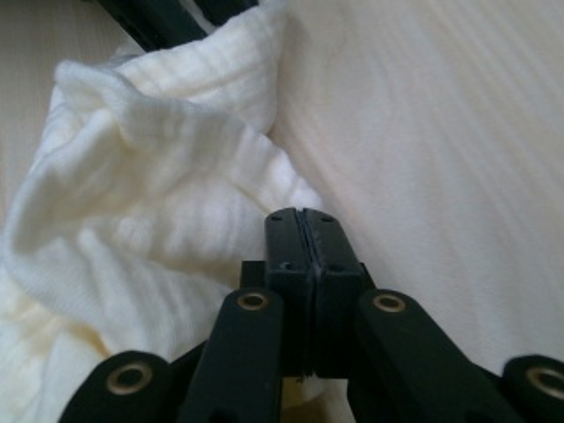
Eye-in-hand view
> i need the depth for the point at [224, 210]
Roughly 10.6 cm.
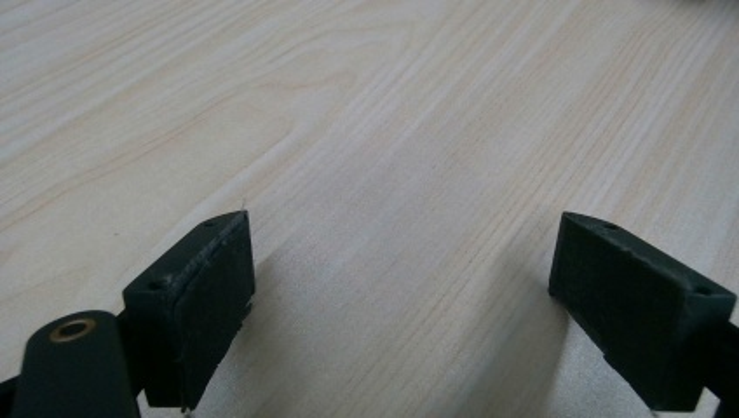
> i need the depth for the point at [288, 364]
Roughly 9.4 cm.
